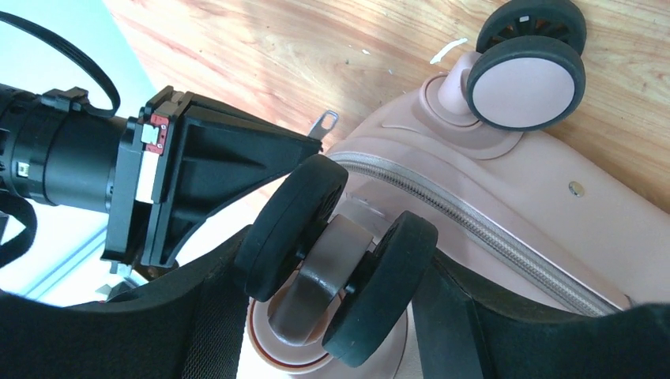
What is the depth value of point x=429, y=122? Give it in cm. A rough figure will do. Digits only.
20
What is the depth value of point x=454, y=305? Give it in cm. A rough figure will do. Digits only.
8
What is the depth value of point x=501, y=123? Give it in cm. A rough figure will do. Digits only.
19
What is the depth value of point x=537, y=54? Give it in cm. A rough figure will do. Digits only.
15
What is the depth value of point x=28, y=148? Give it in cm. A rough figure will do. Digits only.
16
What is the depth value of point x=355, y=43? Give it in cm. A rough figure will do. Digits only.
28
